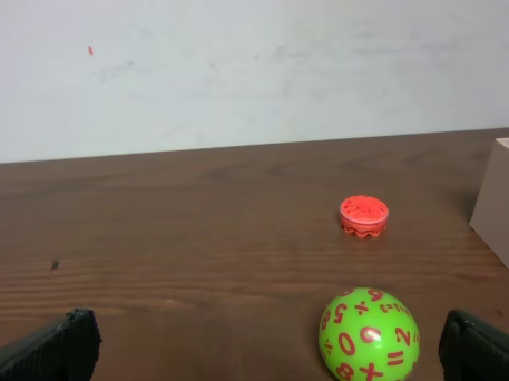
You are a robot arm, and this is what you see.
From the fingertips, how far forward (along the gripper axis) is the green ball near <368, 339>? 3.3 in
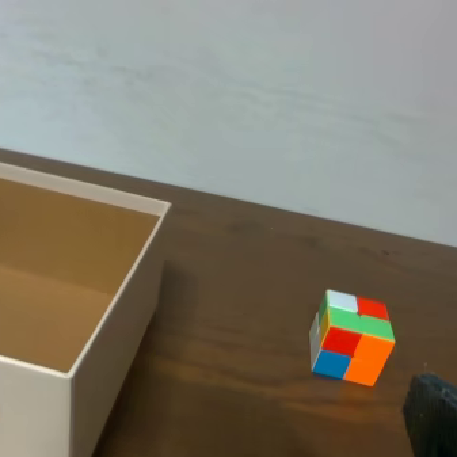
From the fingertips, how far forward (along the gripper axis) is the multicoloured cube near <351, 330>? 7.8 in
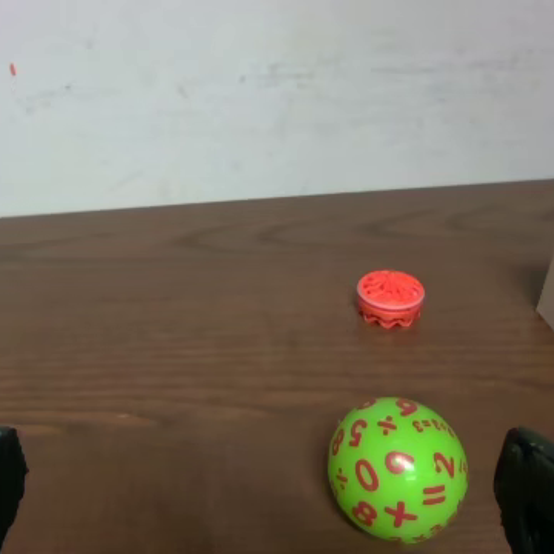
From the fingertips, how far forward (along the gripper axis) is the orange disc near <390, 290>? 10.9 in
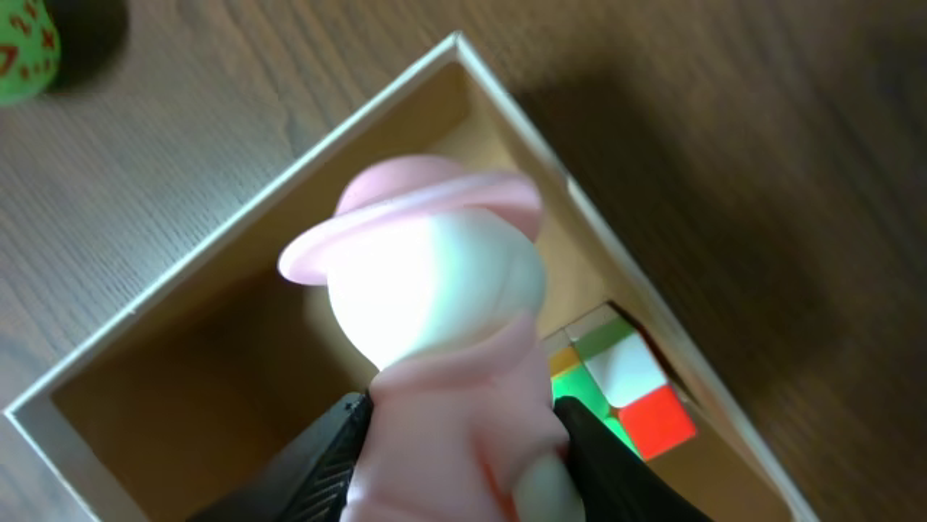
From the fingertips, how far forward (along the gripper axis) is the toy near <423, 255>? 0.9 in
